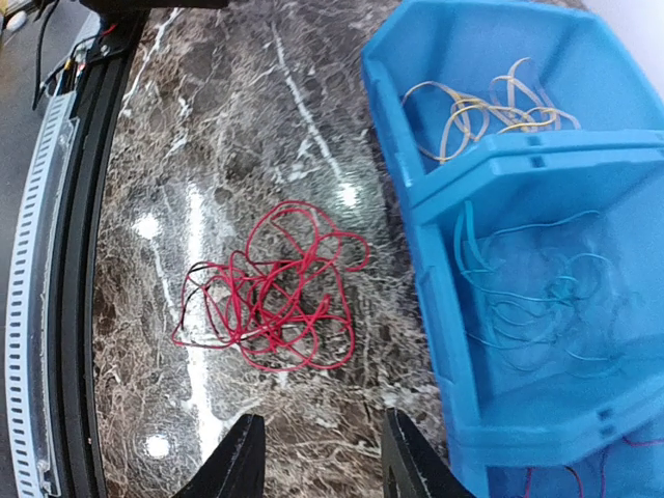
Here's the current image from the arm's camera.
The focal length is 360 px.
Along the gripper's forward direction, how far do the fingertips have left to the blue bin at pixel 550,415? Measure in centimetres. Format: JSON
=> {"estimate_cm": 3.4}
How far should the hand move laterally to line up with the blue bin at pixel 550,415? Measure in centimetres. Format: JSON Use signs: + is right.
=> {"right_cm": 12.0}
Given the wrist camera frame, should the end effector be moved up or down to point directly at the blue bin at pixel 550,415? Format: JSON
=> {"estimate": "down"}
